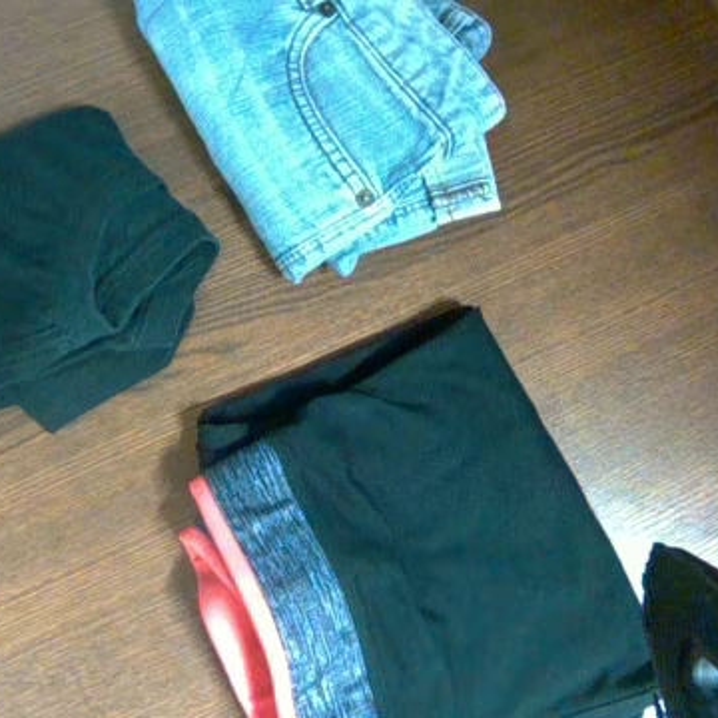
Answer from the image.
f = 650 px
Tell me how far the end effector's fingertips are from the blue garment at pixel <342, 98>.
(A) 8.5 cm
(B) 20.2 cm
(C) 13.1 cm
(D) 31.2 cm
D
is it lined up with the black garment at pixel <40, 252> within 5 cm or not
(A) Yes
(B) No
B
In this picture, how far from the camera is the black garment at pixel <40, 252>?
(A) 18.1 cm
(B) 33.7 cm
B
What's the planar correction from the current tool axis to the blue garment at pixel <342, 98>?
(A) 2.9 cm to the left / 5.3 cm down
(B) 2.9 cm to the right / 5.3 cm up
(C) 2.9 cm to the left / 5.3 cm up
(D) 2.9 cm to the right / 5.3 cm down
B
